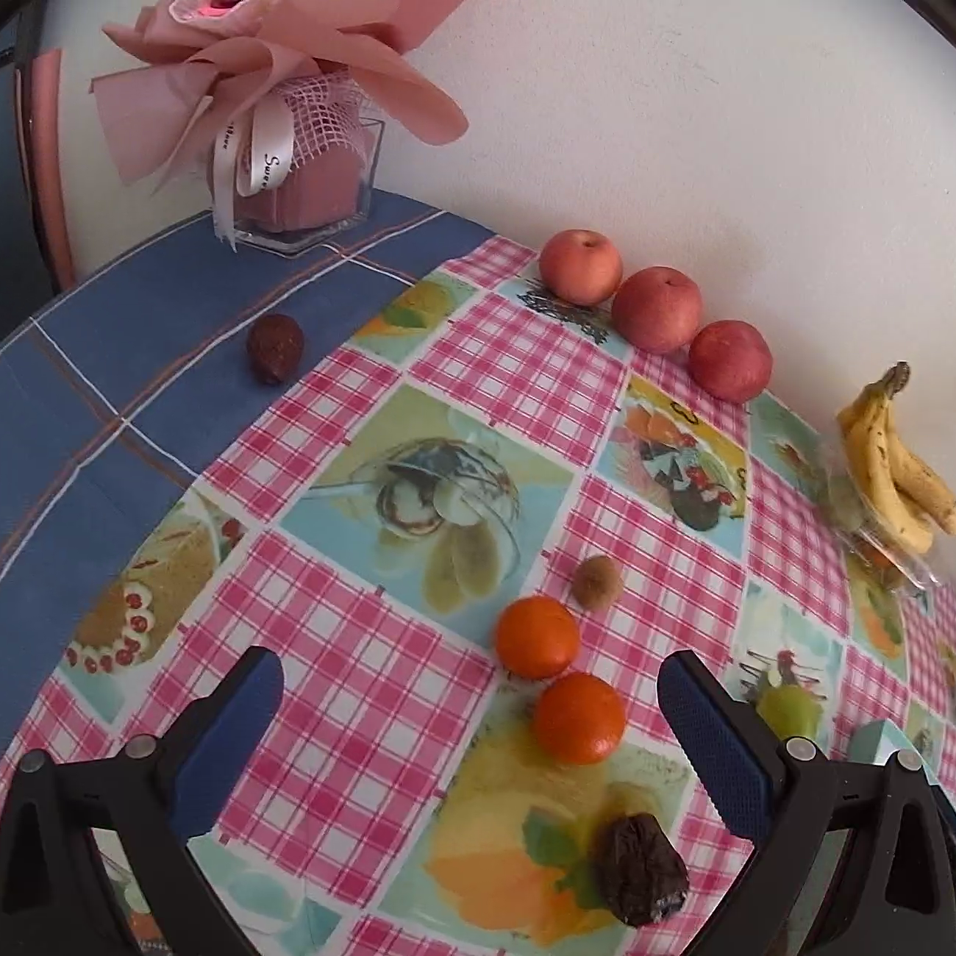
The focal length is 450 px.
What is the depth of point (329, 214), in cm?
31.5
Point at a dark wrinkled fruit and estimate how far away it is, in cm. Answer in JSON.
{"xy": [640, 874], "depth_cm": 13.2}
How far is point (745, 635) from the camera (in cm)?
22.8
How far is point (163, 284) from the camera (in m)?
0.266
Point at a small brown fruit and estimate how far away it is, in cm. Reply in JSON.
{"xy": [596, 579], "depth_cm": 20.2}
